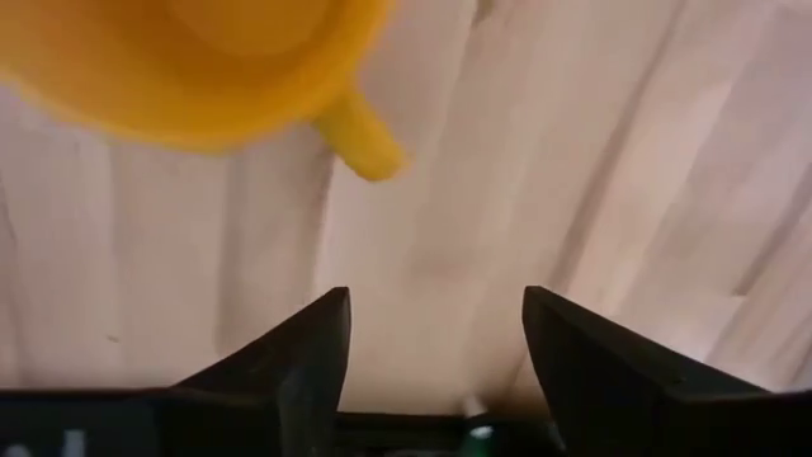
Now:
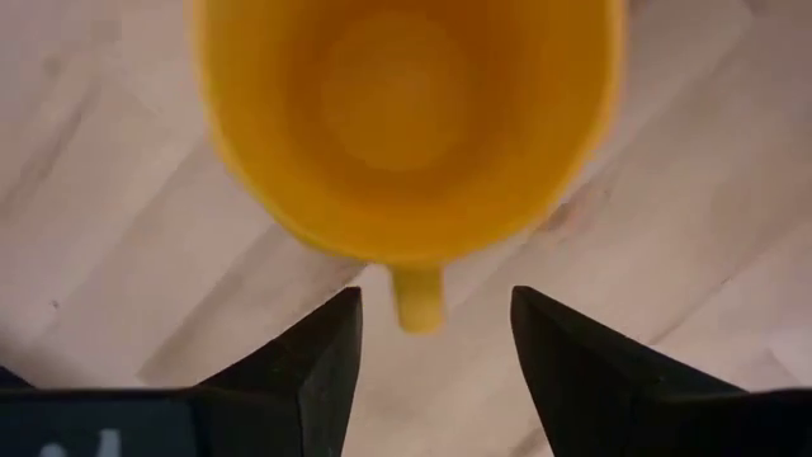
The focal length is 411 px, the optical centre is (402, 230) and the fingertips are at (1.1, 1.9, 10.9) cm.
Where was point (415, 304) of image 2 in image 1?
[358, 152]
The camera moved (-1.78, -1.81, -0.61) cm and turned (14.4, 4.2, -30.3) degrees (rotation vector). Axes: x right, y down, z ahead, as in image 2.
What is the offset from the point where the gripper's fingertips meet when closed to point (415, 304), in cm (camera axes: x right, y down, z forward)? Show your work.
Match in image 1: (358, 152)
Lens distortion: small
Without the rotation = (358, 152) rotated by (-14.4, -4.2, 30.3) degrees = (348, 232)
Disparity in y = 232 − 304 = -72 px
Pixels from centre = 232 − 230 = 2 px
Depth = (focal length × move down − pixels from centre × move ahead) ÷ disparity = (411 × (-1.81) − 2 × (-0.61)) ÷ (-72) = (-743.91 − (-1.22)) ÷ (-72) = -742.69 ÷ (-72) = 10.3 cm
Right of the camera = (x − centre x) × depth ÷ focal length = (415 − 402) × 10.3 ÷ 411 = 0.3 cm
Down from the camera = (y − centre y) × depth ÷ focal length = (304 − 230) × 10.3 ÷ 411 = 1.9 cm
From the fingertips = (right, down, depth) − fingertips = (0.3, 1.9, 10.3) − (1.1, 1.9, 10.9) = (-0.8, 0.0, -0.6) cm
If I closed now, would that point be between the fingertips? yes
